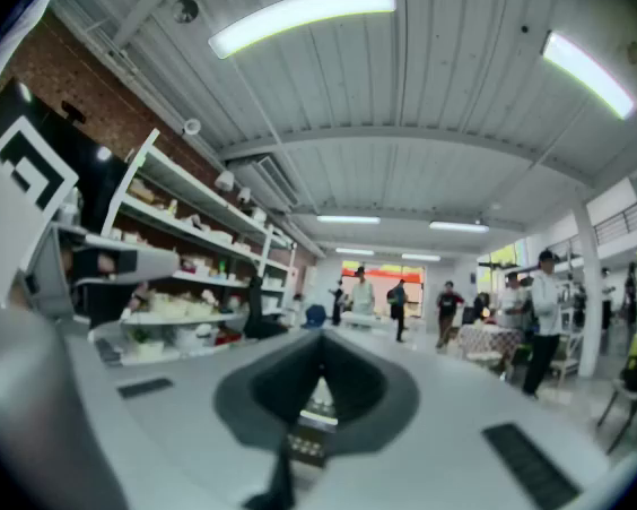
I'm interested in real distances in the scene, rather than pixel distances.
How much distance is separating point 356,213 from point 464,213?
90.79 inches

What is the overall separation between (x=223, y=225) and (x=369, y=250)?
4.610 m

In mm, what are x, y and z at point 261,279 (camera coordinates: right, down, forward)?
(-844, 371, 2440)

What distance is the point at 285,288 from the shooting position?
11.597 ft

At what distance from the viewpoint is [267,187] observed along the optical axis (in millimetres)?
2659

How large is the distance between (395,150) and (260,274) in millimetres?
2610

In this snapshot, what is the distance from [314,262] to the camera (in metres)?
7.611

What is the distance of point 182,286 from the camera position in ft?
6.243

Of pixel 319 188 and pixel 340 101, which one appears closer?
pixel 340 101

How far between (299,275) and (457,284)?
257.85 inches

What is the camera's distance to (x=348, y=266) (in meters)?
7.639

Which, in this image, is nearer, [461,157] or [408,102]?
[408,102]

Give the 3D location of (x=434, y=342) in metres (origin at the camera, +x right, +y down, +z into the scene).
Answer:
(3.431, 2.637, 4.187)

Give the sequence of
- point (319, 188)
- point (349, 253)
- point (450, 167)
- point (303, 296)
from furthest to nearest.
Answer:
point (349, 253)
point (303, 296)
point (319, 188)
point (450, 167)

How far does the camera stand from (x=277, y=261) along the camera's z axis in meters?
4.368

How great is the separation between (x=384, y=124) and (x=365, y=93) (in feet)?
1.433

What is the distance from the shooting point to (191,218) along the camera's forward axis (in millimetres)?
1511

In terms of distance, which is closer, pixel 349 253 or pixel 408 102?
pixel 408 102

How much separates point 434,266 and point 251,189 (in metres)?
7.337

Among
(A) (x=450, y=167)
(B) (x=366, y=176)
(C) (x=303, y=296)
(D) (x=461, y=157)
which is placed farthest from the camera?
(C) (x=303, y=296)

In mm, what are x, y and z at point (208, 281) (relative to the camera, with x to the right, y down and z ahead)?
(-1160, 282, 1612)

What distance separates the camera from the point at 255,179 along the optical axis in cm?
246.1

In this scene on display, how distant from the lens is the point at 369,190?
284.5cm
